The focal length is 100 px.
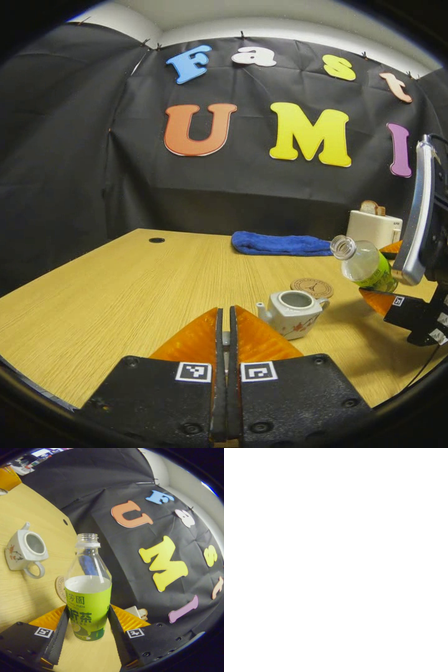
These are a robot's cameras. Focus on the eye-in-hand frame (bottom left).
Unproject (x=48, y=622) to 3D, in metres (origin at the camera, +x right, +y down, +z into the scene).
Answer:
(-0.062, 0.077, 0.070)

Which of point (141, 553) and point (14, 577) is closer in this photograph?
point (14, 577)

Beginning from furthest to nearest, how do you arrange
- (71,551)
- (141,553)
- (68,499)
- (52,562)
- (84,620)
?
(68,499) > (141,553) > (71,551) > (52,562) > (84,620)

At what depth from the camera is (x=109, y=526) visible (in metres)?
0.784

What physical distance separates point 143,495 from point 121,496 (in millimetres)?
291

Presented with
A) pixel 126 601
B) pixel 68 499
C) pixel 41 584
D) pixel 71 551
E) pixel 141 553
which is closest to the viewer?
pixel 41 584

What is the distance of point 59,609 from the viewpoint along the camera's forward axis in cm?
10.6

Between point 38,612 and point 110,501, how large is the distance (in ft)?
3.614

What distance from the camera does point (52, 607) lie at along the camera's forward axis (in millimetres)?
174

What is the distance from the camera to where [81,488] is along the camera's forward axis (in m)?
0.748

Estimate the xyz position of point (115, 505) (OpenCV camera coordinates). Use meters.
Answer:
(0.068, -0.600, 0.851)

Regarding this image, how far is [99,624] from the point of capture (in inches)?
4.38

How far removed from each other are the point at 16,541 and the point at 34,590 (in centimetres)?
12.3

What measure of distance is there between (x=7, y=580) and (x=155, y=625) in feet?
0.758

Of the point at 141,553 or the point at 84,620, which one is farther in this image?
the point at 141,553

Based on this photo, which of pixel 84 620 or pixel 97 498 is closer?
pixel 84 620

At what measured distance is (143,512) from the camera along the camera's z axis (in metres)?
0.821

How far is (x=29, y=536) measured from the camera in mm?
126

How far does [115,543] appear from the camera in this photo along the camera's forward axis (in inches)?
29.02

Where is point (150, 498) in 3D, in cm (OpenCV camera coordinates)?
(50.9, -80.3, 89.5)

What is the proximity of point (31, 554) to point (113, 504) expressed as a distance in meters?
0.971

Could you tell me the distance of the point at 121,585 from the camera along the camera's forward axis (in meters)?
0.644

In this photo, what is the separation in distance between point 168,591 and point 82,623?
68.3 cm
